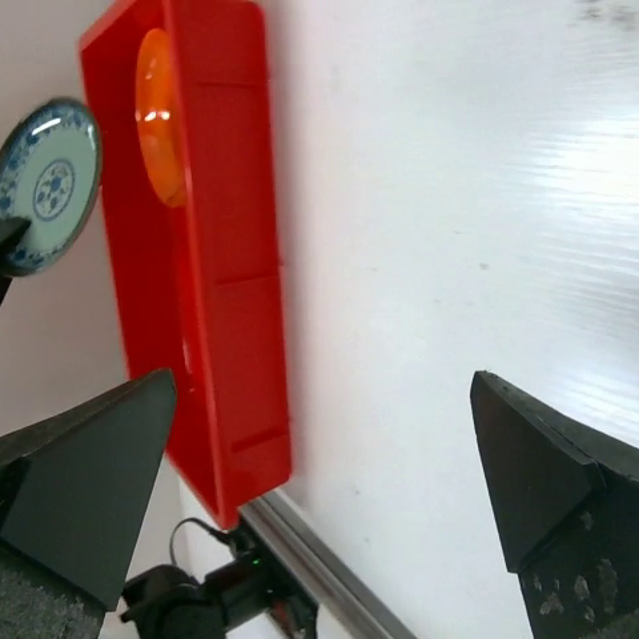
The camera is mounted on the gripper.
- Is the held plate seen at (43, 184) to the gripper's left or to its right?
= left
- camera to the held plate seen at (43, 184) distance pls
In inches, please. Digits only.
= 17.2
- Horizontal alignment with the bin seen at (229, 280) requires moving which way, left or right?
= left
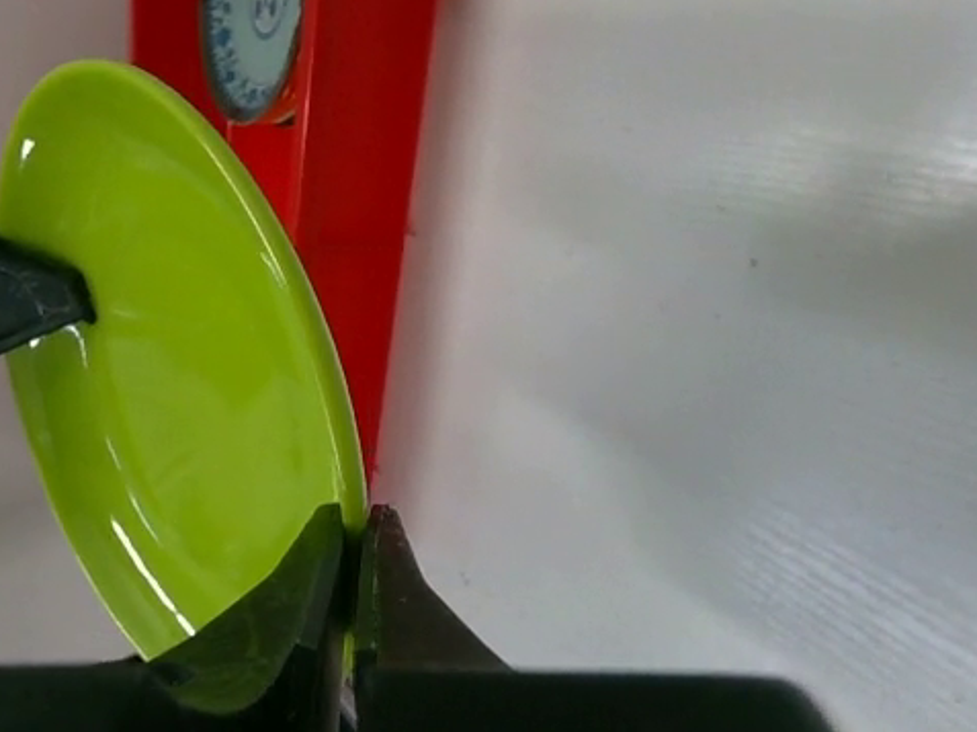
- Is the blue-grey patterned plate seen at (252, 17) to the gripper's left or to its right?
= left
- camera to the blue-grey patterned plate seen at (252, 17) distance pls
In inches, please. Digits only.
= 19.3
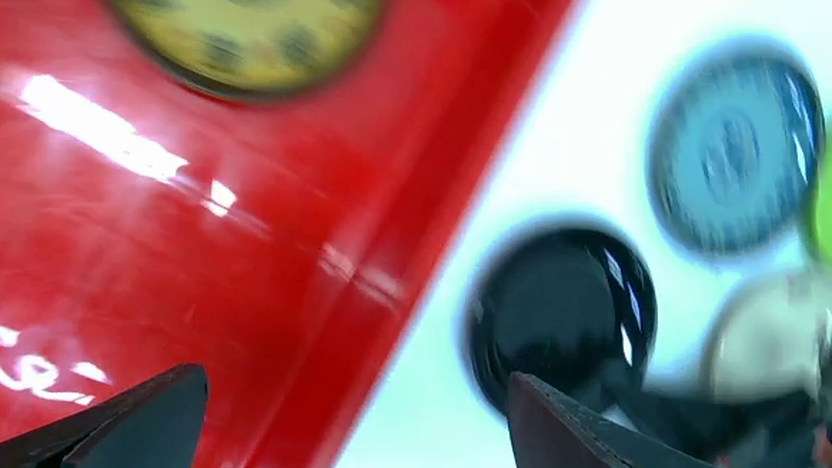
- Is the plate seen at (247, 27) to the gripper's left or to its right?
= left
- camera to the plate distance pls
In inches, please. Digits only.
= 11.2
